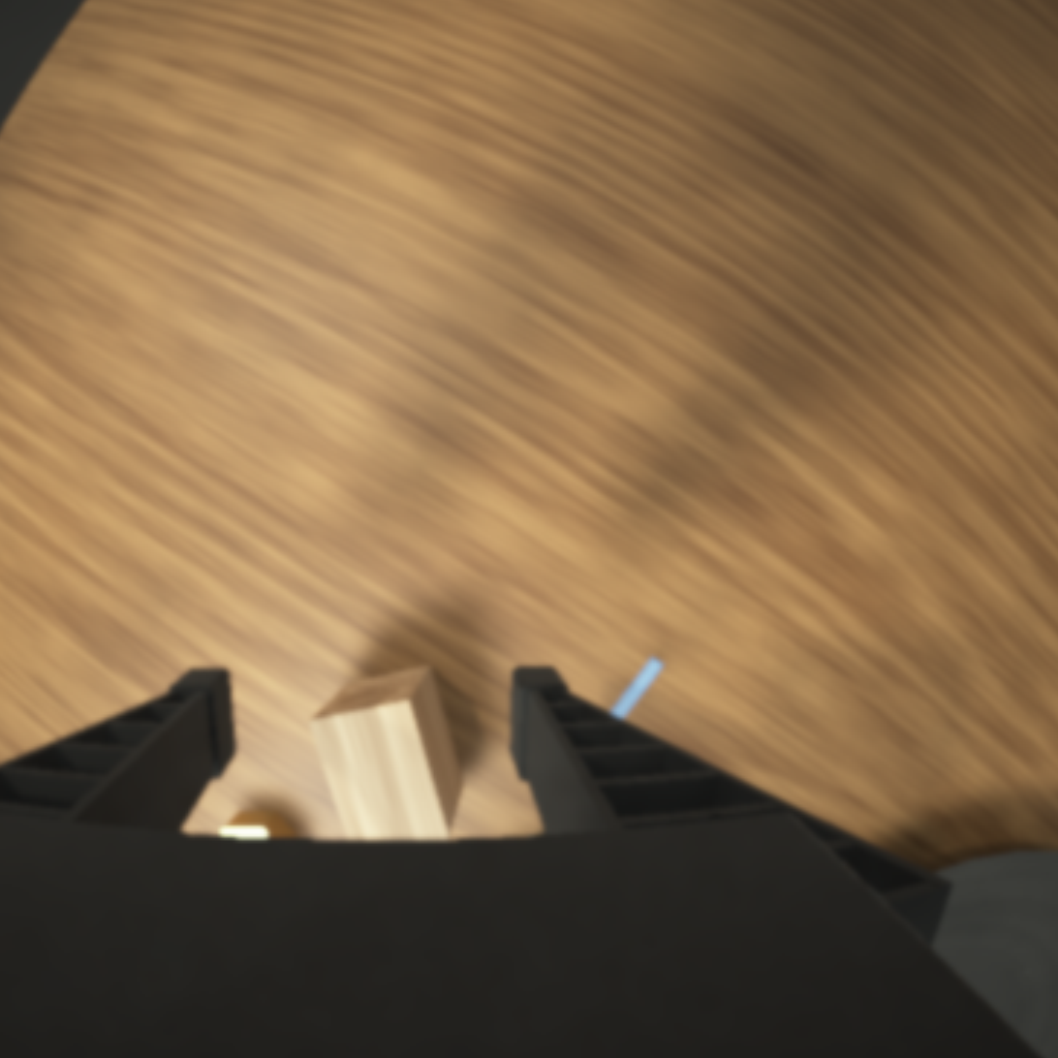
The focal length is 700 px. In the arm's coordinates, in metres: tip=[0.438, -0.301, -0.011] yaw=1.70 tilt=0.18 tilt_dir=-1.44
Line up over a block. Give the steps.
Block: at (390, 757)
Going straight down, the gripper lands at: (422, 644)
Gap right in the image ≈ -0.002 m
Gap up in the image ≈ -0.022 m
Image right, in the arm's axes = (cos(yaw), sin(yaw)) = (cos(1.70), sin(1.70)) = (-0.129, 0.992)
Image up, in the arm's axes = (-sin(yaw), cos(yaw)) = (-0.992, -0.129)
Move = gap right × image right + gap up × image up = -0.002 × (-0.129, 0.992) + (-0.022) × (-0.992, -0.129) = (0.022, 0.001) m
New position = tip + move = (0.438, -0.301) + (0.022, 0.001) = (0.460, -0.300) m
Distance to move = √(0.022² + 0.001²) = 0.022 m
Already lined up (within 0.02 m)? 0.022 ≥ 0.02, so no
